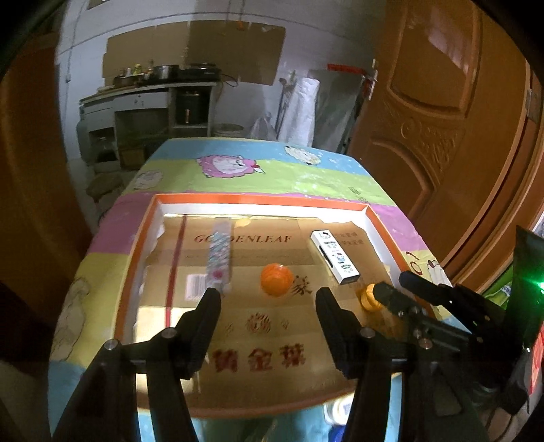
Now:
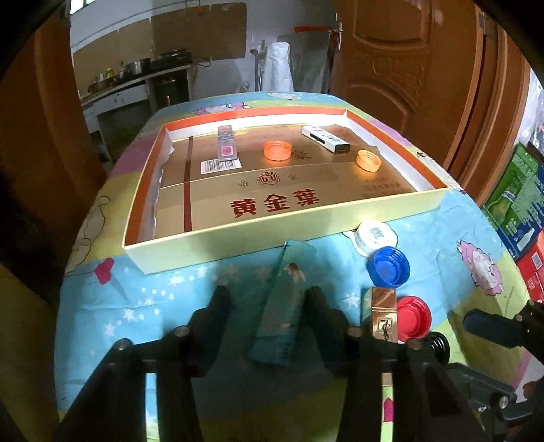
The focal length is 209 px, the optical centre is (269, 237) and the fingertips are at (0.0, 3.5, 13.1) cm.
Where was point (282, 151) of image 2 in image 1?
[280, 283]
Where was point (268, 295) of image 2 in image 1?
out of view
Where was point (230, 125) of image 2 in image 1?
[230, 217]
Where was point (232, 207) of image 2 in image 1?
[213, 360]
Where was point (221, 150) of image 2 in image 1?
[212, 272]
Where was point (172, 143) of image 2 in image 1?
[163, 219]
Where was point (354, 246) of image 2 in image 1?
[324, 413]
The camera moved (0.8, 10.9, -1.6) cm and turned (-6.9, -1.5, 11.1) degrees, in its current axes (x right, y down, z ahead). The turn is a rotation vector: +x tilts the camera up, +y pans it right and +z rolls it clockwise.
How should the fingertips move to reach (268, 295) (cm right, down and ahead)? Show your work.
Match in image 1: out of view, so can't triangulate
Estimated depth ≈ 12.5 cm
Right of the camera = (x - centre x) × depth / focal length = (268 - 269) × 12.5 / 209 = -0.1 cm
Down from the camera = (y - centre y) × depth / focal length = (295 - 237) × 12.5 / 209 = 3.5 cm
Offset = (right, down, depth) - fingertips = (-0.1, 3.5, 12.5) - (0.0, 3.5, 13.1) = (-0.1, 0.0, -0.6) cm
Between the fingers? yes
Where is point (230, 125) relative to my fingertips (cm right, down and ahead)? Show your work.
Match in image 1: (230, 217)
Lens distortion: too large to triangulate
Estimated depth ≈ 24.8 cm
Right of the camera ≈ -5.3 cm
Down from the camera ≈ -15.1 cm
Offset = (right, down, depth) - fingertips = (-5.3, -15.1, 24.8) - (0.0, 3.5, 13.1) = (-5.3, -18.6, 11.7) cm
Between the fingers? no
